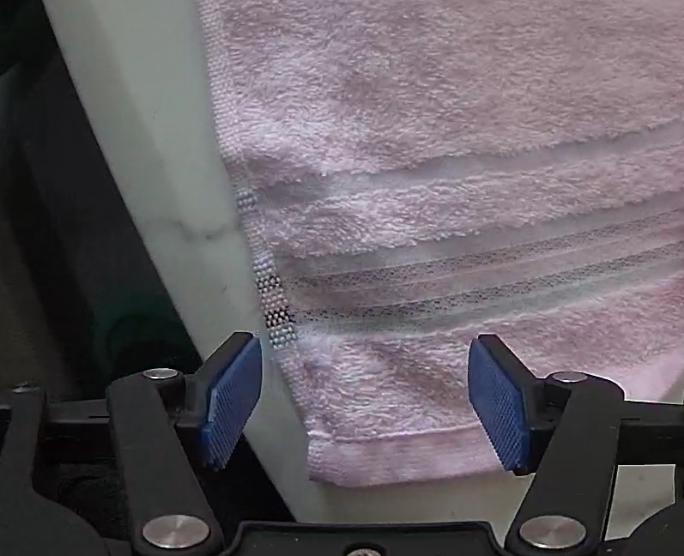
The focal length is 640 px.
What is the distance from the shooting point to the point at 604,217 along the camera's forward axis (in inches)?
7.64

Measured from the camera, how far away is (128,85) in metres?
0.202

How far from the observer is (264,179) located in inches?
7.84

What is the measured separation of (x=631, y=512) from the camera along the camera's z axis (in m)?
0.189

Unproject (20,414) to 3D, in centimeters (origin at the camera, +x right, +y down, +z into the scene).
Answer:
(-4.5, 2.0, 8.2)

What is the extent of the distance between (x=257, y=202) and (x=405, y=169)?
47mm

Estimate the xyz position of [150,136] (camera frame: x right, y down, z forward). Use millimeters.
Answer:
(-64, -45, 202)

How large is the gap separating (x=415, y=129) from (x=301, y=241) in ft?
0.162

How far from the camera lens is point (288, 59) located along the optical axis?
198 mm

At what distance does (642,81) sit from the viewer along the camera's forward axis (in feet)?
0.630

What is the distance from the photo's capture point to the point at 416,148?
0.195 m

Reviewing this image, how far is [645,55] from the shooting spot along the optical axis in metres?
0.191

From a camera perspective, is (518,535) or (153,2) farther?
(153,2)

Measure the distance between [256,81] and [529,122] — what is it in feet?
0.291

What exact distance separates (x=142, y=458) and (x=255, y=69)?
153 mm

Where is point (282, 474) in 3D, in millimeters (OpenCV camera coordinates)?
(-19, 64, 203)

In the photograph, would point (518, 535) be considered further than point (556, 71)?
No

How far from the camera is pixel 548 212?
0.637ft

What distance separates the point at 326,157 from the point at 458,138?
0.042m

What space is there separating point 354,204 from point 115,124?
0.086 metres

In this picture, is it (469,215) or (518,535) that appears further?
(469,215)
